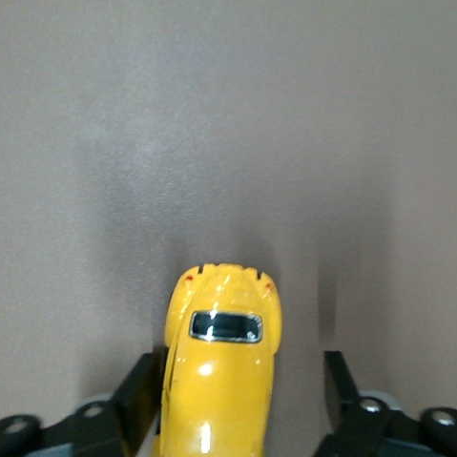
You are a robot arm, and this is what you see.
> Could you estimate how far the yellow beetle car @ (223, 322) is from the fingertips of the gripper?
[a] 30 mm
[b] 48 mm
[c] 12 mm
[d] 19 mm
b
